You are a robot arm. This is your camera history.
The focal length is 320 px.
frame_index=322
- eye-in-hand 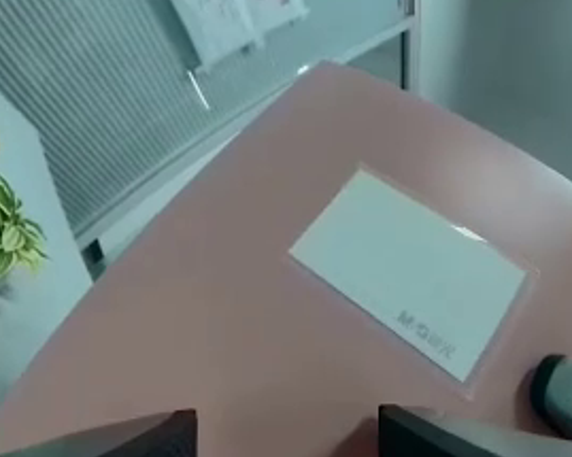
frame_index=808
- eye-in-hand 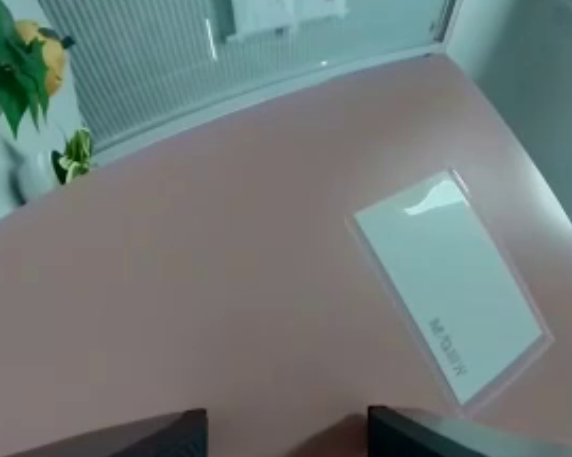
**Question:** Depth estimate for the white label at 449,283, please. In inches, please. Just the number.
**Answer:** 4.0

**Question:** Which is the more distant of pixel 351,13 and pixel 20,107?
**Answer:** pixel 351,13

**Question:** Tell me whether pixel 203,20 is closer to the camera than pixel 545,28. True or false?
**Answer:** True

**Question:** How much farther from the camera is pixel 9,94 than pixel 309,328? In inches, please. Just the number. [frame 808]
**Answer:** 2.8

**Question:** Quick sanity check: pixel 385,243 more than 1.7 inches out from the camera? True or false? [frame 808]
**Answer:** True

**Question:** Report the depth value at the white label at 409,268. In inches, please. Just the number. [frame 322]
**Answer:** 4.2

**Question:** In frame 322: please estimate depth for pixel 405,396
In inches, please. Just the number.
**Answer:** 3.6

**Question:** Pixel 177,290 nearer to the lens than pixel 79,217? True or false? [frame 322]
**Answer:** True

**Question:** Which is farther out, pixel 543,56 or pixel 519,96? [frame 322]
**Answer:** pixel 519,96

